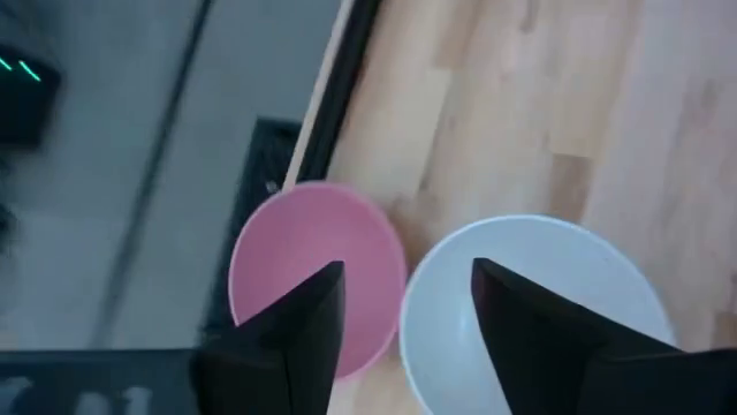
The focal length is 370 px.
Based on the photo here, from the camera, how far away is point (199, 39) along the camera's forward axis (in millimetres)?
1727

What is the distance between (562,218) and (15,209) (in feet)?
9.255

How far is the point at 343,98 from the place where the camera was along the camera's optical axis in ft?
1.206

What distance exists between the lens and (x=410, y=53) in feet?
1.172

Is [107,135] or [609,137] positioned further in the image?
[107,135]

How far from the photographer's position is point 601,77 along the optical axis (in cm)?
29.1

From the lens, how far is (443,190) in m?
0.326

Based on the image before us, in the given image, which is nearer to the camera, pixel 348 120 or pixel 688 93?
pixel 688 93

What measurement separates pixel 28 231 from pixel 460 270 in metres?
2.621

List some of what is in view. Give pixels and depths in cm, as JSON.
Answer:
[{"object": "white bowl", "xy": [559, 259], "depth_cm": 25.0}, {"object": "pink bowl", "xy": [302, 265], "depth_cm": 34.1}]

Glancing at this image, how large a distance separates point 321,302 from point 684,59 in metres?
0.337

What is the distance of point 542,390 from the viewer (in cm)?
7.0

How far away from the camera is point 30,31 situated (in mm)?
2275

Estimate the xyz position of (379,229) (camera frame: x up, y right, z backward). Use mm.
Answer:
(-14, 6, -286)

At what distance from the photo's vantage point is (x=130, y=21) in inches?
76.57

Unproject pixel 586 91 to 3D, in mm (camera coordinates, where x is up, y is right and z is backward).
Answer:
(95, 171, -294)

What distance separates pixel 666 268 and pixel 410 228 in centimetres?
18.9

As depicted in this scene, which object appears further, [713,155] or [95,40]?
[95,40]
